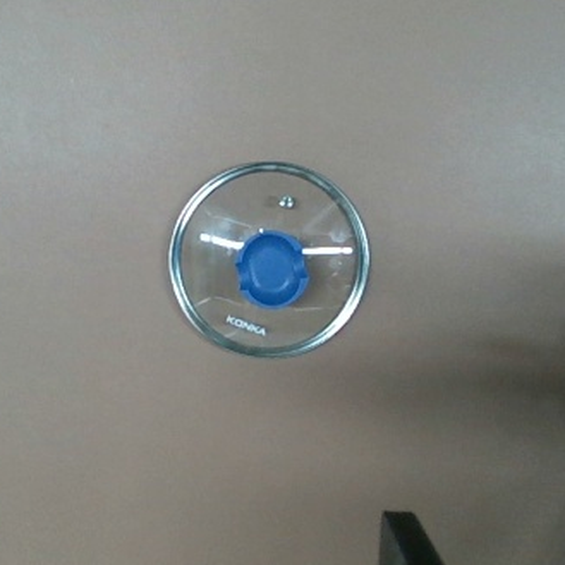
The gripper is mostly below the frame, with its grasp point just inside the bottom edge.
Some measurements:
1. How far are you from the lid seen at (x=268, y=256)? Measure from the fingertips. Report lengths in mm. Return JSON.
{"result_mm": 380}
